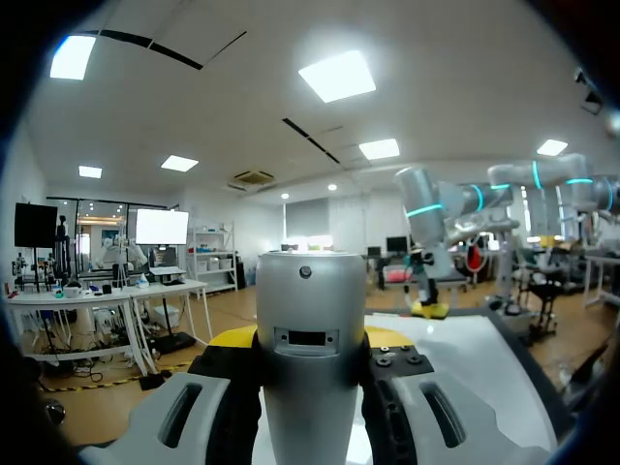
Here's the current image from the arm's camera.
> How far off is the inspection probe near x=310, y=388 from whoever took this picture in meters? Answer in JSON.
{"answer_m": 0.07}
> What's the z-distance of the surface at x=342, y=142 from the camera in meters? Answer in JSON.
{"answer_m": 2.98}
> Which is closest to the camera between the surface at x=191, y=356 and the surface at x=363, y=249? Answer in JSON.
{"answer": "surface at x=191, y=356"}
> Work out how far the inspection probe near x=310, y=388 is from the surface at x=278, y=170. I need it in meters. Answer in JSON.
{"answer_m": 4.28}
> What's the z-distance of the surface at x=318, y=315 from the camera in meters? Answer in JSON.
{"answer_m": 0.07}
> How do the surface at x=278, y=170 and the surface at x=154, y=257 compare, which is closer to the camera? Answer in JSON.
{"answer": "surface at x=154, y=257"}
